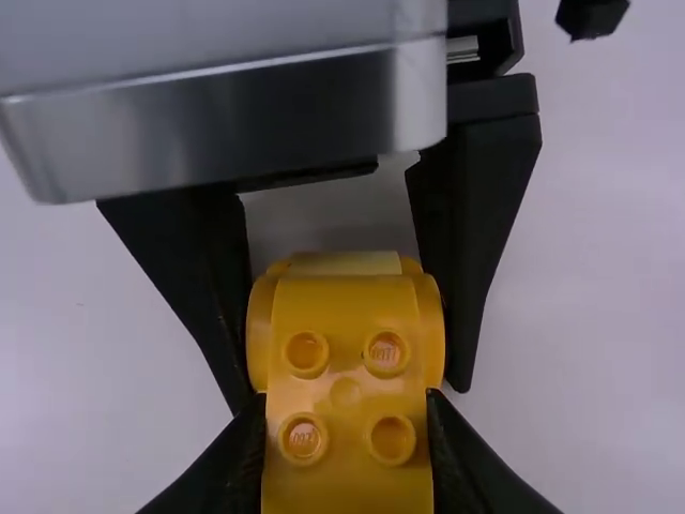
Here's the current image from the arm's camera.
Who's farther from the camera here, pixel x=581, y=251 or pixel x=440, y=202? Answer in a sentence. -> The farther one is pixel x=581, y=251.
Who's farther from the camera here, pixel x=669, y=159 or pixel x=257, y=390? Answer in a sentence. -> The farther one is pixel x=669, y=159.
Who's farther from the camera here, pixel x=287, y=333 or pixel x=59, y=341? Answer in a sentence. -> The farther one is pixel x=59, y=341.
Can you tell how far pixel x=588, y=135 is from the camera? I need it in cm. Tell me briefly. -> Estimated at 17.7 cm.
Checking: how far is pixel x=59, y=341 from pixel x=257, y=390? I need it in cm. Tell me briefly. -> Straight line: 9.4 cm.
